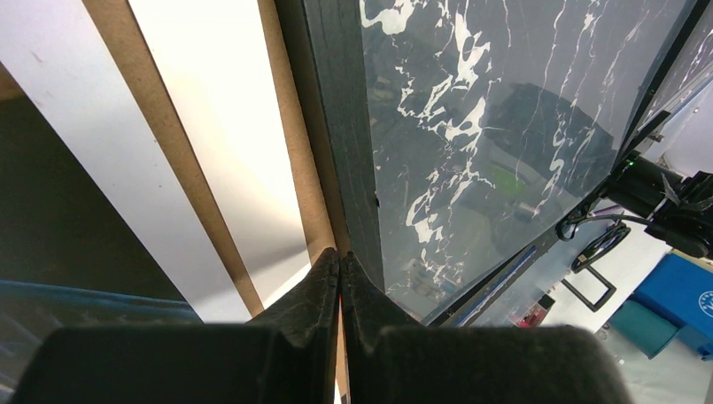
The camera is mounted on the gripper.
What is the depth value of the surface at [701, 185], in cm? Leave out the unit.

43.4

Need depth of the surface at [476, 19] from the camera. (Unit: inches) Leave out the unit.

5.7

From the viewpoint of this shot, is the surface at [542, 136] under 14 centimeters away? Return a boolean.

False

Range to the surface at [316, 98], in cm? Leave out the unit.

10.0

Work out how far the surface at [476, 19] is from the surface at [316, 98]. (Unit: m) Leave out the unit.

0.082

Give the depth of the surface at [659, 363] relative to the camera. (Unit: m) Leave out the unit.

2.207

